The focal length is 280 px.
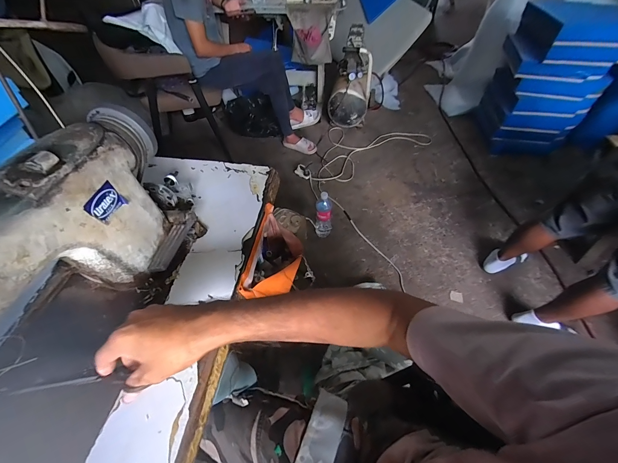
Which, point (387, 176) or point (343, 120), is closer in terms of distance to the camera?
point (387, 176)

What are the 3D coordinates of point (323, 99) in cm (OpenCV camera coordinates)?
(11.4, -106.5, 223.7)

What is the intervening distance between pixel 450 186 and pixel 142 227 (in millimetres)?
1694

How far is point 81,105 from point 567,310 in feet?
10.060

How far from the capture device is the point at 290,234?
1.848 feet

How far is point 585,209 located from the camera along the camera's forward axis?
34.16 inches

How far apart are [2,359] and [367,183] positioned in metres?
1.600

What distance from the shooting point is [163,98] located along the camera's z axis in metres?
1.546

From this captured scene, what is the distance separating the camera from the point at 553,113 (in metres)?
1.698

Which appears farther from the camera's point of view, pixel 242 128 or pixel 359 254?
pixel 242 128

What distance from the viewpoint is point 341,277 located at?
1311 millimetres

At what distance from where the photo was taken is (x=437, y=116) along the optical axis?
7.447 ft

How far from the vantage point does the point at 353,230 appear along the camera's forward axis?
58.14 inches

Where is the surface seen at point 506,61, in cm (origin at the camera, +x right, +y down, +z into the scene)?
(124.5, -107.4, 175.3)

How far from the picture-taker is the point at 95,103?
2076 mm

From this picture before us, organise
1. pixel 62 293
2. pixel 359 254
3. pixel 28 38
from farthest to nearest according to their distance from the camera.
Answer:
pixel 28 38 → pixel 359 254 → pixel 62 293

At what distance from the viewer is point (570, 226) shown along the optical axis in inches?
36.74

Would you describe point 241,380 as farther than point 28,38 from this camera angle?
No

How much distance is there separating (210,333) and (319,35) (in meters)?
1.828

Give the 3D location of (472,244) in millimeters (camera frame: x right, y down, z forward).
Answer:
(837, 65, 1426)

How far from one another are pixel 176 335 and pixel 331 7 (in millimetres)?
1914

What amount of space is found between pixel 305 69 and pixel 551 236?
74.71 inches

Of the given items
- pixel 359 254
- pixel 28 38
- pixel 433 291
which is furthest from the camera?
pixel 28 38
